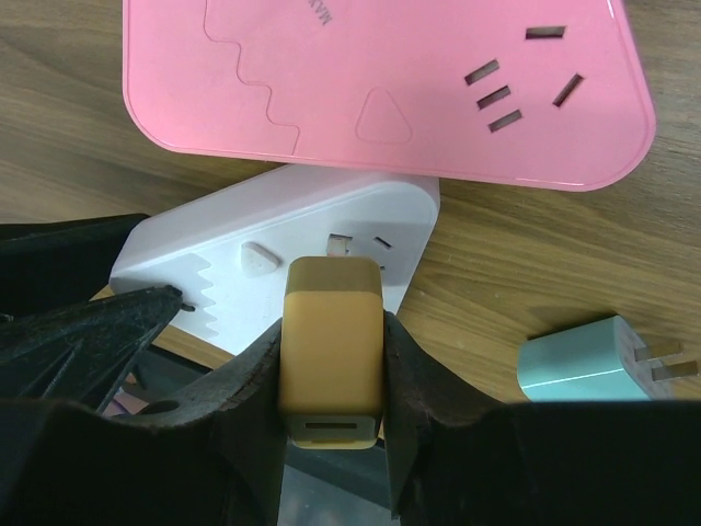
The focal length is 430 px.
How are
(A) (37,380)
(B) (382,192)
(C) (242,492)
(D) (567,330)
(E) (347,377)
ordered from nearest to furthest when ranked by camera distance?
1. (C) (242,492)
2. (E) (347,377)
3. (B) (382,192)
4. (A) (37,380)
5. (D) (567,330)

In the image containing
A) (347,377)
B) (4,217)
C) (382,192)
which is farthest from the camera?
(4,217)

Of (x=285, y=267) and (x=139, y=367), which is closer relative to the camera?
(x=285, y=267)

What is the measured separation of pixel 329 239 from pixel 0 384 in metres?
0.123

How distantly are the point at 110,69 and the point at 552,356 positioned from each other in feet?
0.703

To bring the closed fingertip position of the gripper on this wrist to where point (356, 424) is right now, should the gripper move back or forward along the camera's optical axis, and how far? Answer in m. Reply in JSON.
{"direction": "back", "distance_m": 0.043}

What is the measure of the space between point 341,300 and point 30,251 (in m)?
0.139

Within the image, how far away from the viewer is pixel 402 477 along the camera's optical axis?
0.290 feet

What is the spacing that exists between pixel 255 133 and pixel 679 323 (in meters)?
0.167

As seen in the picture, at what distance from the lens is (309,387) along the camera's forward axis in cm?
10.4

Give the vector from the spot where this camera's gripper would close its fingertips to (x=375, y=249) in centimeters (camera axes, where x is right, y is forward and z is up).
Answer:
(1.3, 0.2, 2.5)

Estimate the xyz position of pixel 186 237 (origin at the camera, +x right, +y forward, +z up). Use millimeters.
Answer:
(-61, 159, 11)

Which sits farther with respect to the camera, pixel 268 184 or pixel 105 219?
pixel 105 219

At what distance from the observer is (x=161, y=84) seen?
126 mm

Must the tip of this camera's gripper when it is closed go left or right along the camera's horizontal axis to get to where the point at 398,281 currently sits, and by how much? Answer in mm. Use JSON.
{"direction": "right", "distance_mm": 22}

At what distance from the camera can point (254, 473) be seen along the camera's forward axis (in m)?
0.089

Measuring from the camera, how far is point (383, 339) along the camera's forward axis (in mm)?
119

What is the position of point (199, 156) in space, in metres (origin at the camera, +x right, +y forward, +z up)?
(-0.067, 0.189, 0.048)

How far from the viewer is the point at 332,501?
17.19 inches

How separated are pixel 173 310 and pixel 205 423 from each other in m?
0.122

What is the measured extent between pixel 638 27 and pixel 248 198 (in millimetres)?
125

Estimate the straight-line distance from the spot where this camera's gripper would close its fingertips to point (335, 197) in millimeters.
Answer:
43

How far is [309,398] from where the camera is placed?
0.337 ft

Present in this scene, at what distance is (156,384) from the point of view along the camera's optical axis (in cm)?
39.8

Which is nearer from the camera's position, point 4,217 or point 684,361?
point 684,361

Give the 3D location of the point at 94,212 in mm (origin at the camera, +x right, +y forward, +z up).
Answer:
(-149, 248, 31)

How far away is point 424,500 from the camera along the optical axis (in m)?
0.069
